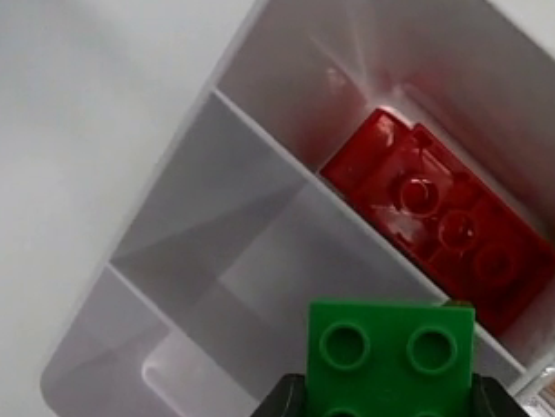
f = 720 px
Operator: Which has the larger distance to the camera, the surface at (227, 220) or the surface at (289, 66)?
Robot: surface at (227, 220)
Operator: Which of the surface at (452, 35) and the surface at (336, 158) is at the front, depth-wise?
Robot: surface at (452, 35)
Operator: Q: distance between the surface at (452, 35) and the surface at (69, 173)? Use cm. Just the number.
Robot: 17.7
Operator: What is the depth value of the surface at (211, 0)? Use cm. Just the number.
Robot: 29.2
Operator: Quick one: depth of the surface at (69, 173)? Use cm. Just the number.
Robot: 29.3
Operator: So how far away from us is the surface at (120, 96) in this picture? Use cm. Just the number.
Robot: 29.4
